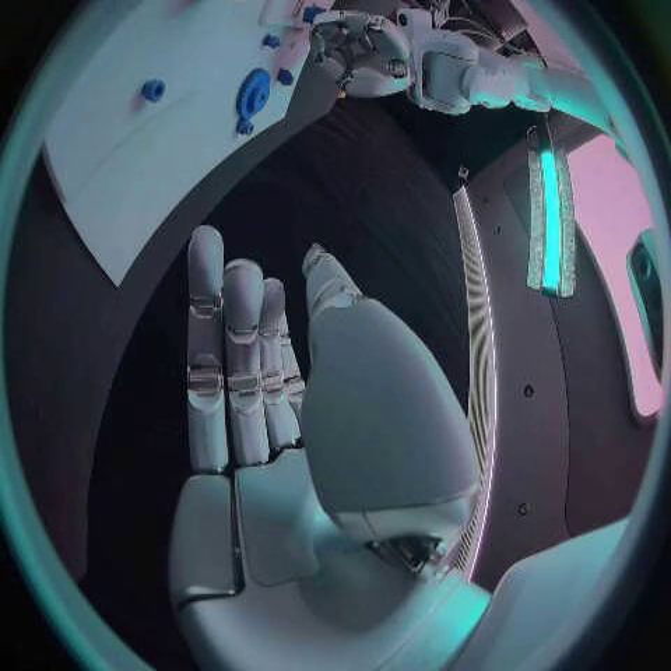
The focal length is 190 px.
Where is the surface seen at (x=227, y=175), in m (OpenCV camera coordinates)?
(-0.174, -0.216, 0.247)

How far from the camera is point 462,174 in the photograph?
2.314 metres

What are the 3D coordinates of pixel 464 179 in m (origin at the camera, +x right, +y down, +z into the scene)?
(2.340, -2.166, 2.351)

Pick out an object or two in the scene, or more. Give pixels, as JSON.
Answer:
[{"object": "disc", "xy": [252, 97]}]

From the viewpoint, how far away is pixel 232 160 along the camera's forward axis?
0.233 m

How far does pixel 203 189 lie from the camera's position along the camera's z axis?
207 millimetres

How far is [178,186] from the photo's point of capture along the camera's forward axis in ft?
0.486

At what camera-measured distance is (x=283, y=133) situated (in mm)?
345

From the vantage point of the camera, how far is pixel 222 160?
20.7 centimetres

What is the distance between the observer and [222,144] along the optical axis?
18.1 centimetres

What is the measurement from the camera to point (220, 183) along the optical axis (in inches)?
9.52
